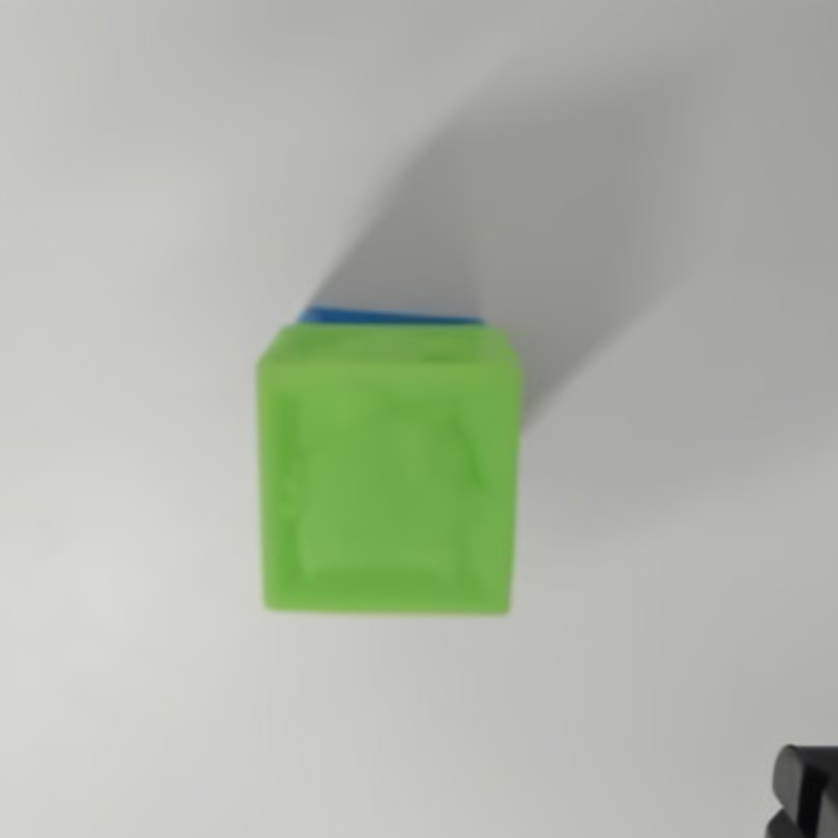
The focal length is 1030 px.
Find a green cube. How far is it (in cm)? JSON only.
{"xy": [391, 424], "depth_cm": 21.1}
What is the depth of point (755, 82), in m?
0.28
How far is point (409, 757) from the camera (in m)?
0.35
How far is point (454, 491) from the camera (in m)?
0.22
